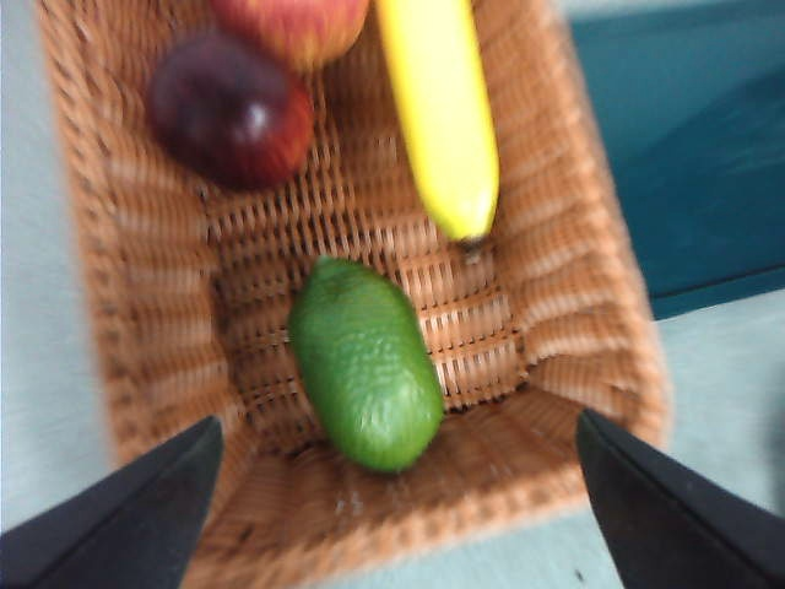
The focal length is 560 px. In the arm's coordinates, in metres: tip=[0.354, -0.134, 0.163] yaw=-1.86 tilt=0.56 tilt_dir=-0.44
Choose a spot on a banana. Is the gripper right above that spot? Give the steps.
Banana: pixel (439, 115)
Spot straight below the gripper: (384, 420)
Gap right in the image: about 0.023 m
Gap up in the image: about 0.126 m
Image right, in the arm's axes = (cos(yaw), sin(yaw)) = (cos(-1.86), sin(-1.86)) = (-0.285, -0.958)
Image up, in the arm's axes = (-sin(yaw), cos(yaw)) = (0.958, -0.285)
Move = gap right * image right + gap up * image up = 0.023 * (-0.285, -0.958) + 0.126 * (0.958, -0.285) = (0.114, -0.058) m
Goal = tip + move = (0.354, -0.134) + (0.114, -0.058) = (0.468, -0.192) m
Distance to move = sqrt(0.114^2 + (-0.058)^2) = 0.128 m
Lined up (within 0.02 m)? 0.128 >= 0.02, so no
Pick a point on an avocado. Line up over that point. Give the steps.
Avocado: pixel (364, 362)
Spot straight below the gripper: (384, 420)
Gap right in the image: about -0.007 m
Gap up in the image: about 0.021 m
Image right, in the arm's axes = (cos(yaw), sin(yaw)) = (cos(-1.86), sin(-1.86)) = (-0.285, -0.958)
Image up, in the arm's axes = (-sin(yaw), cos(yaw)) = (0.958, -0.285)
Move = gap right * image right + gap up * image up = -0.007 * (-0.285, -0.958) + 0.021 * (0.958, -0.285) = (0.022, 0.001) m
Goal = tip + move = (0.354, -0.134) + (0.022, 0.001) = (0.376, -0.133) m
Distance to move = sqrt(0.022^2 + 0.001^2) = 0.022 m
Lined up before moving (within 0.02 m)? 0.022 >= 0.02, so no
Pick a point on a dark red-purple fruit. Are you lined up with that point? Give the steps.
Dark red-purple fruit: pixel (229, 108)
Spot straight below the gripper: (384, 420)
Gap right in the image: about -0.057 m
Gap up in the image: about 0.112 m
Image right, in the arm's axes = (cos(yaw), sin(yaw)) = (cos(-1.86), sin(-1.86)) = (-0.285, -0.958)
Image up, in the arm's axes = (-sin(yaw), cos(yaw)) = (0.958, -0.285)
Move = gap right * image right + gap up * image up = -0.057 * (-0.285, -0.958) + 0.112 * (0.958, -0.285) = (0.124, 0.023) m
Goal = tip + move = (0.354, -0.134) + (0.124, 0.023) = (0.478, -0.111) m
Distance to move = sqrt(0.124^2 + 0.023^2) = 0.126 m
Lined up (within 0.02 m)? 0.126 >= 0.02, so no
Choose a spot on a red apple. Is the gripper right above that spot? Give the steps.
Red apple: pixel (294, 23)
Spot straight below the gripper: (384, 420)
Gap right in the image: about -0.036 m
Gap up in the image: about 0.150 m
Image right, in the arm's axes = (cos(yaw), sin(yaw)) = (cos(-1.86), sin(-1.86)) = (-0.285, -0.958)
Image up, in the arm's axes = (-sin(yaw), cos(yaw)) = (0.958, -0.285)
Move = gap right * image right + gap up * image up = -0.036 * (-0.285, -0.958) + 0.150 * (0.958, -0.285) = (0.154, -0.008) m
Goal = tip + move = (0.354, -0.134) + (0.154, -0.008) = (0.508, -0.142) m
Distance to move = sqrt(0.154^2 + (-0.008)^2) = 0.154 m
Lined up (within 0.02 m)? 0.154 >= 0.02, so no
